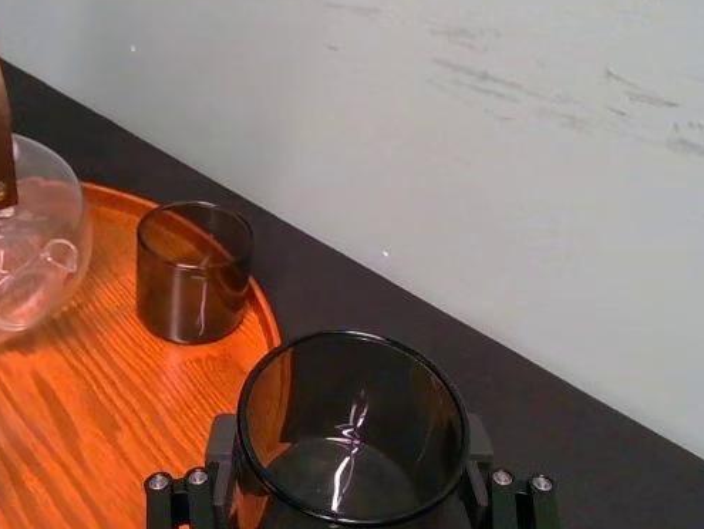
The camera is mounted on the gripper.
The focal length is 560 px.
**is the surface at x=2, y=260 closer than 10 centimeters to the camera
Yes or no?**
No.

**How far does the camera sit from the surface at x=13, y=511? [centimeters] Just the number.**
22.4

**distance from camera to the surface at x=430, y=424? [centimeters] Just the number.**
18.6

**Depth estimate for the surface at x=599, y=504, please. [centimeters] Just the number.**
30.8

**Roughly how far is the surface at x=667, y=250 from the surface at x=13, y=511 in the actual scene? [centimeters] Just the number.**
35.7

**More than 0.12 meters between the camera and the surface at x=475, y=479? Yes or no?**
Yes.

